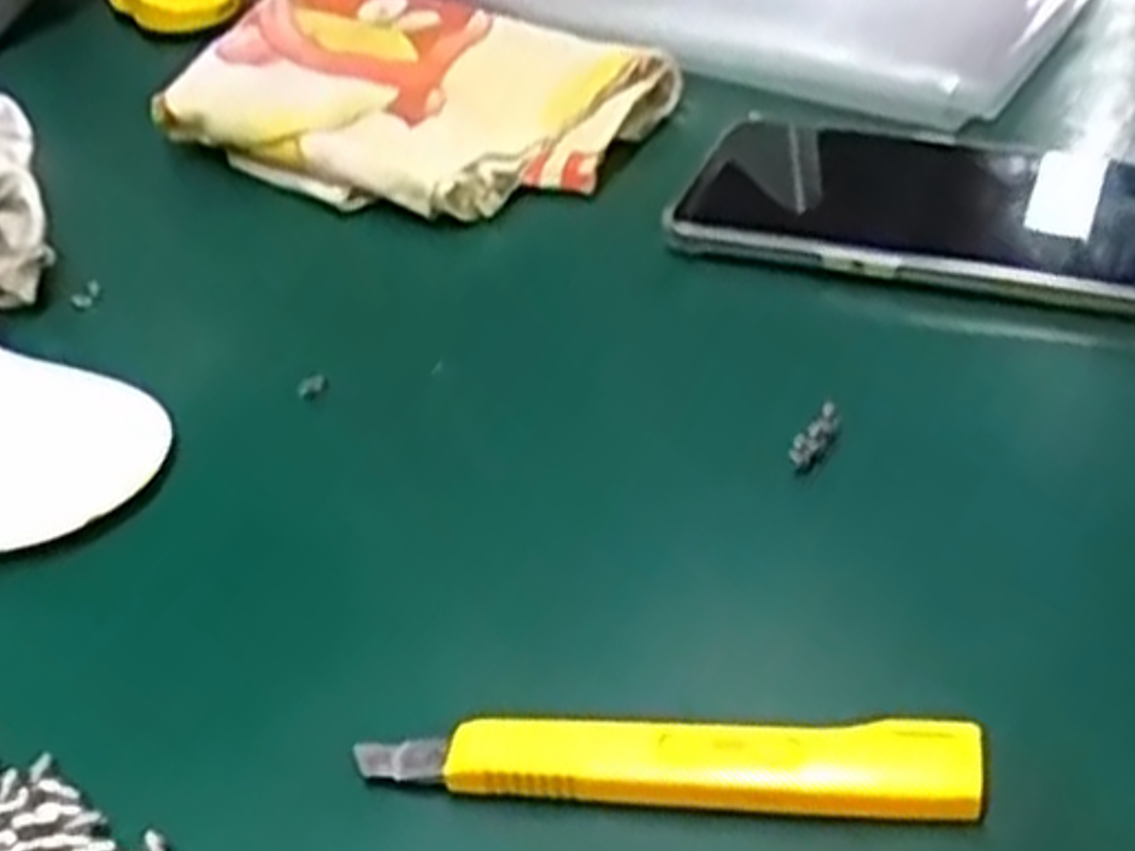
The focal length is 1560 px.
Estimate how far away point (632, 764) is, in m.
0.329
